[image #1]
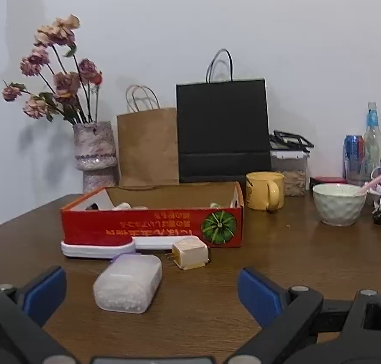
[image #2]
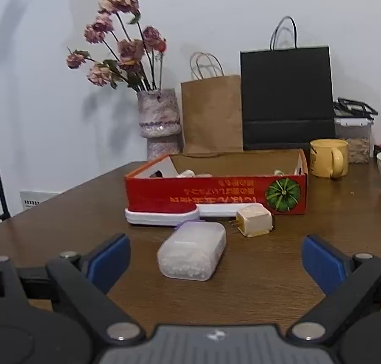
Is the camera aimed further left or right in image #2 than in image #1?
left
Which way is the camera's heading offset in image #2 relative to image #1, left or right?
left
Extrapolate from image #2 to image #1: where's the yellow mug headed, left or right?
left
